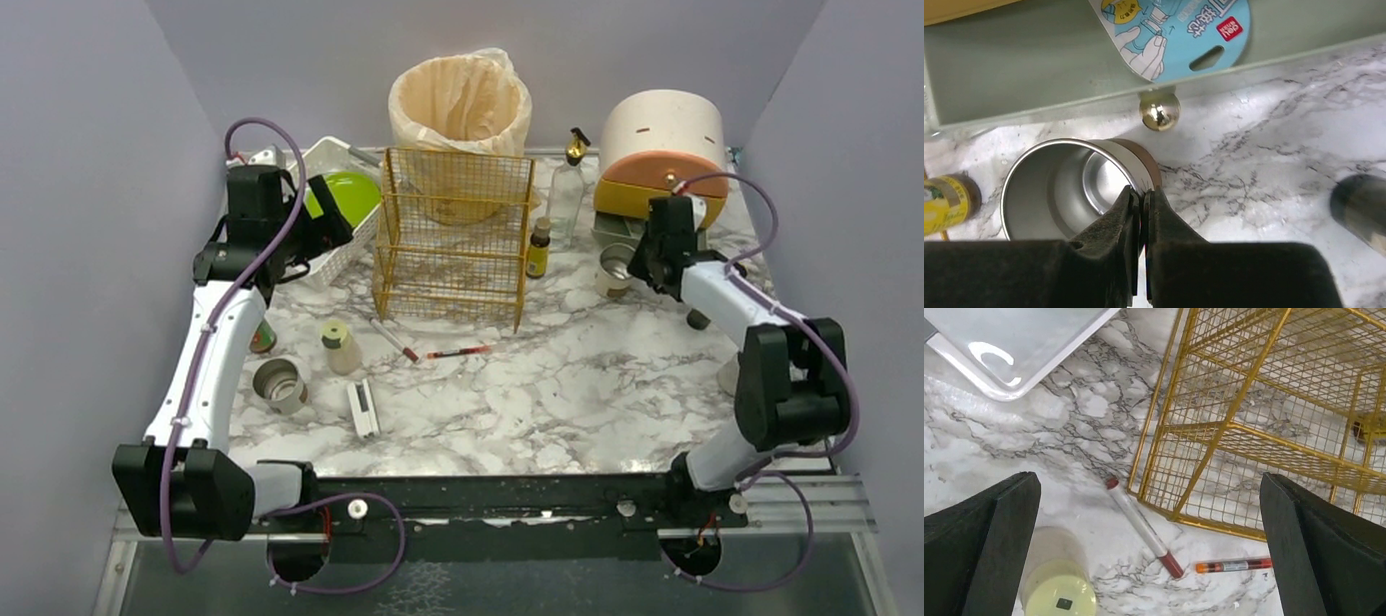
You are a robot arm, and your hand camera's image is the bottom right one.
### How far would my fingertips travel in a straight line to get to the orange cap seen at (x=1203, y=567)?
28.7 centimetres

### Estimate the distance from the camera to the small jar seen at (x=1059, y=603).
25.4 centimetres

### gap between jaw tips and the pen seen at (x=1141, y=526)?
24.3 centimetres

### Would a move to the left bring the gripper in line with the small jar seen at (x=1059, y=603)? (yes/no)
yes

